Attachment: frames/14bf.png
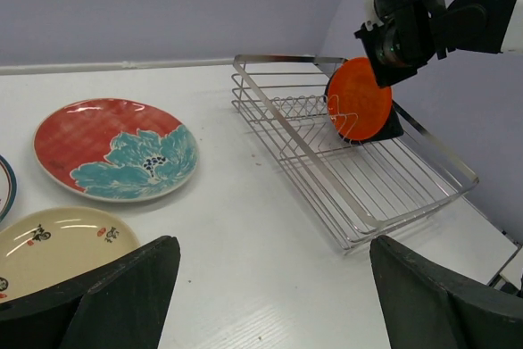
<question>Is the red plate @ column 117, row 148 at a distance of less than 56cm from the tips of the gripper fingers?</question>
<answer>Yes.</answer>
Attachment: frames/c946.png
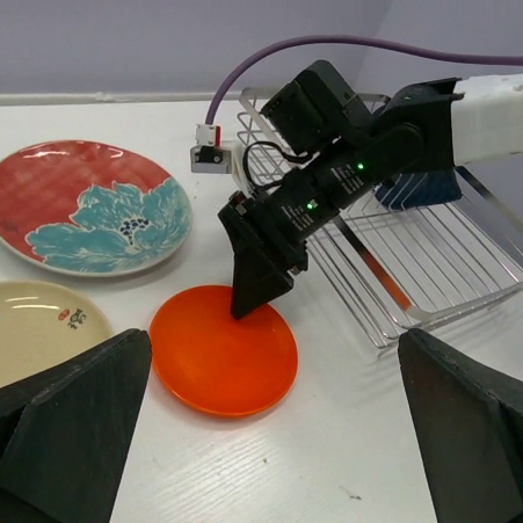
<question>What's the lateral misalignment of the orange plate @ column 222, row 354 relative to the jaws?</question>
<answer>Looks like 6.4cm to the left.</answer>
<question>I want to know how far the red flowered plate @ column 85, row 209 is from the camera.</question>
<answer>Close to 50.8cm.</answer>
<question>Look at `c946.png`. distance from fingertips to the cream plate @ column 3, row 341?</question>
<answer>It measures 34.5cm.</answer>
